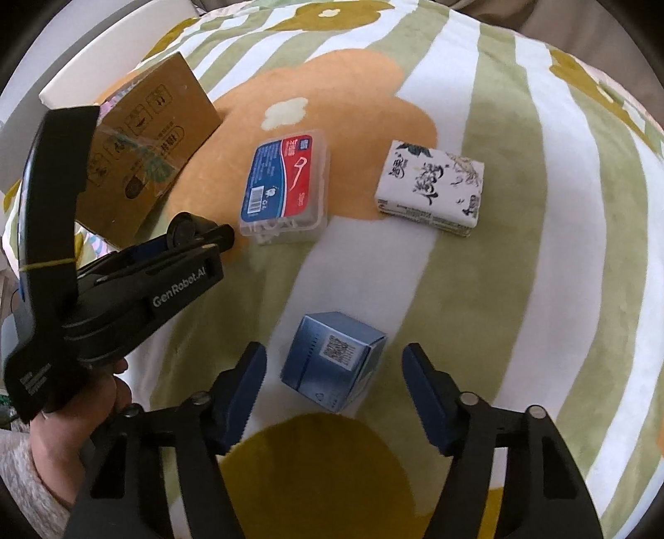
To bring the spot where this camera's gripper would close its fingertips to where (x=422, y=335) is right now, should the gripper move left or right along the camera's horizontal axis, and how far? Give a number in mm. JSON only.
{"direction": "right", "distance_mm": 47}

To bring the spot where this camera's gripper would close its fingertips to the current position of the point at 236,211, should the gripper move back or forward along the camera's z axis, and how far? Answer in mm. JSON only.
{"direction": "forward", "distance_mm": 41}

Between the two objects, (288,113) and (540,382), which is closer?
(540,382)

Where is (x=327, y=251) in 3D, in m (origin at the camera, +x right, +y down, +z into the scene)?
(-0.004, -0.016, 0.150)

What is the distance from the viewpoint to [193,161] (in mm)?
195

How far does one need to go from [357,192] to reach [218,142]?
0.489 feet

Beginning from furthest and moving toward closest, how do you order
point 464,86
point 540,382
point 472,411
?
1. point 464,86
2. point 540,382
3. point 472,411

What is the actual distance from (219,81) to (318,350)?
0.37 m

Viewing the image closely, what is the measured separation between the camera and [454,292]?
5.15 inches

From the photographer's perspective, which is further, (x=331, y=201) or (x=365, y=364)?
(x=331, y=201)

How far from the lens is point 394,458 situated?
0.364 ft

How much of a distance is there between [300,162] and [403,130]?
0.276 feet

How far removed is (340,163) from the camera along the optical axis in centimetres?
16.3

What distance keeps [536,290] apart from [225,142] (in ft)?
0.89

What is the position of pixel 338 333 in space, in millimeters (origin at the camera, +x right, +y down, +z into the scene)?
(2, 24, 108)

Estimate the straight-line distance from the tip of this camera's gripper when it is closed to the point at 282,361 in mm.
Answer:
33

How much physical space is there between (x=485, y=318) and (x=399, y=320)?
2.01 inches

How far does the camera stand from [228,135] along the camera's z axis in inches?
7.75

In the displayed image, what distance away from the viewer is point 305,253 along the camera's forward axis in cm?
15.1

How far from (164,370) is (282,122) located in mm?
220

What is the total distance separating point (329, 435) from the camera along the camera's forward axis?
4.72 inches

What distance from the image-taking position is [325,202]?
0.15 m

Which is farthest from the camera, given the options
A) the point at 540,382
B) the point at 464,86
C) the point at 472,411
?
the point at 464,86

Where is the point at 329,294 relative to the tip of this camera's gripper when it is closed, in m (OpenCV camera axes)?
(-0.003, -0.027, 0.014)

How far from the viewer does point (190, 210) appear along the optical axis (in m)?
0.18

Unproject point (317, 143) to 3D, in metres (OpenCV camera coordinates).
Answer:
(-0.010, -0.088, 0.149)

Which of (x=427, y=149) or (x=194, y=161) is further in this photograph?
(x=194, y=161)
